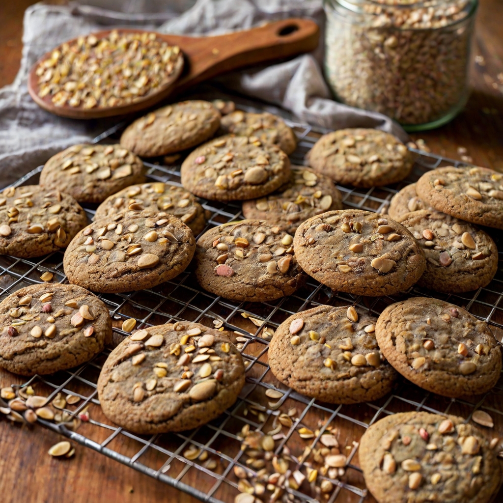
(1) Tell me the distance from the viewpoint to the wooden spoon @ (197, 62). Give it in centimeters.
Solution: roughly 66.3cm
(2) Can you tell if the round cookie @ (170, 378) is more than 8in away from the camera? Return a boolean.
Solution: true
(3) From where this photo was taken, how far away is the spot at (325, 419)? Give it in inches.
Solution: roughly 18.7in
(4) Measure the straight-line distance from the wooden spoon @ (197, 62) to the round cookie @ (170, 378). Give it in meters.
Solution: roughly 0.288m
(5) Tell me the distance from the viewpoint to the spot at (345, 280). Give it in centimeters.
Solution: roughly 49.6cm
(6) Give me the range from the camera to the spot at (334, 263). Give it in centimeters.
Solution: roughly 50.2cm
